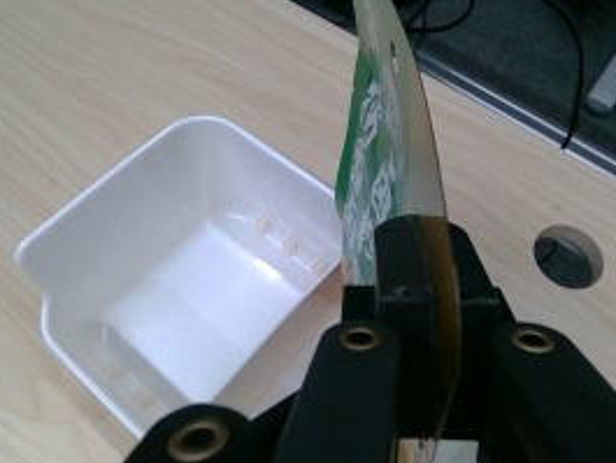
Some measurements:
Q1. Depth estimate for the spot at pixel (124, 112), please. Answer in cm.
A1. 41.2 centimeters

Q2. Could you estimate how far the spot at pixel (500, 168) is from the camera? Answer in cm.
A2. 37.5 centimeters

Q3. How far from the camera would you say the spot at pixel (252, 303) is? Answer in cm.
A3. 32.8 centimeters

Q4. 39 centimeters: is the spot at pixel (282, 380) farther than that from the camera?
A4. no

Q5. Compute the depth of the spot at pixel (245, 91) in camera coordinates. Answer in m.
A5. 0.418 meters

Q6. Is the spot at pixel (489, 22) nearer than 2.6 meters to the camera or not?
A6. yes

